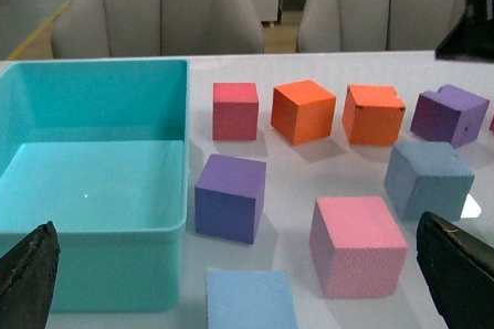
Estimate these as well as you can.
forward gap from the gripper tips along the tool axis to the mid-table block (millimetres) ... 264
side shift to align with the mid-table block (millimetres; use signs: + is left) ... -227
